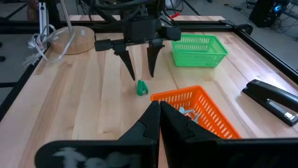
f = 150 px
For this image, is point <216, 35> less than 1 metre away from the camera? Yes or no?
yes
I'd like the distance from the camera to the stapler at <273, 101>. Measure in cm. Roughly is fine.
about 35 centimetres
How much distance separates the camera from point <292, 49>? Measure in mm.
about 2299 millimetres
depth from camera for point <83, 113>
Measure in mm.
about 317 millimetres
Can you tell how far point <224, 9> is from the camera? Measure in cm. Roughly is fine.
about 345 centimetres
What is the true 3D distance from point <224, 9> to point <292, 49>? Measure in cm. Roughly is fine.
about 170 centimetres
